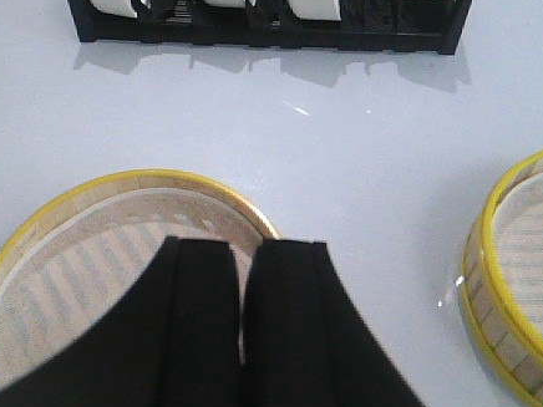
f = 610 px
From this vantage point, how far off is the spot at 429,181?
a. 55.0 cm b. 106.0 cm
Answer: a
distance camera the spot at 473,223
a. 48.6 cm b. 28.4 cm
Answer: a
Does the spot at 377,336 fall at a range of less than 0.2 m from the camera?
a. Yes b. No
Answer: b
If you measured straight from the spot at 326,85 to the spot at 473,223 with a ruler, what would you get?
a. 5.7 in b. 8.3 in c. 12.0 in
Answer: b
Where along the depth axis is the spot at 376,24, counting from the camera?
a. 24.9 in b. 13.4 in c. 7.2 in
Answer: a
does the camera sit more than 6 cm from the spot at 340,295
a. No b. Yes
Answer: b
